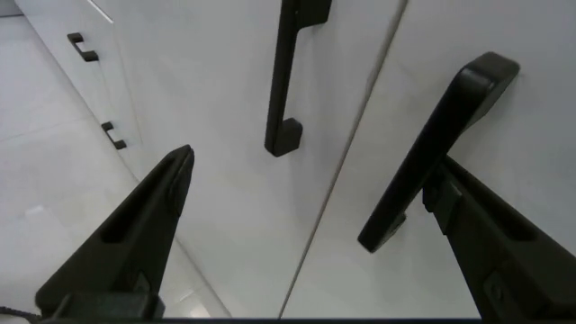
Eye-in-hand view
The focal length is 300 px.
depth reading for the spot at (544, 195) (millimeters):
89
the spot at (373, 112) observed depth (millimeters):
126
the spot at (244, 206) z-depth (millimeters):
280
